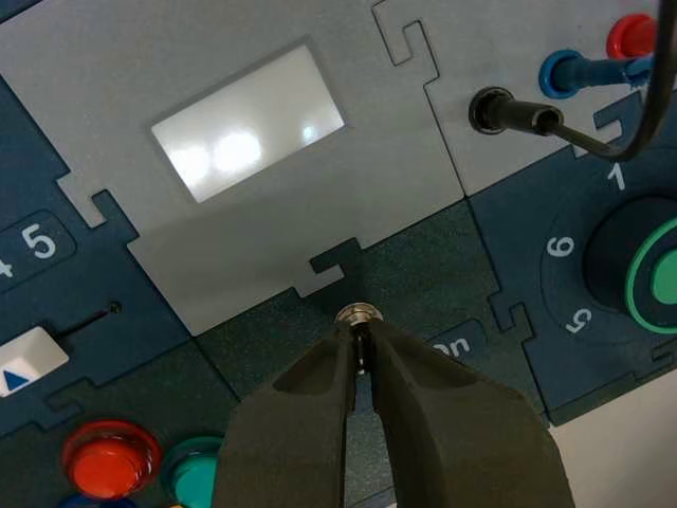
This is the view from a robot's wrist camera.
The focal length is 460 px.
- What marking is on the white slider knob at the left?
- It has a blue triangle on it.
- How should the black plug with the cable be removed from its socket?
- Grip the plug's rigid body and pull it straight out of the socket, rather than tugging on the cable.
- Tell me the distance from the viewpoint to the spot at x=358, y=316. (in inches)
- 5.6 inches
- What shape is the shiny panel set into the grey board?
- The shiny panel is a rectangle.
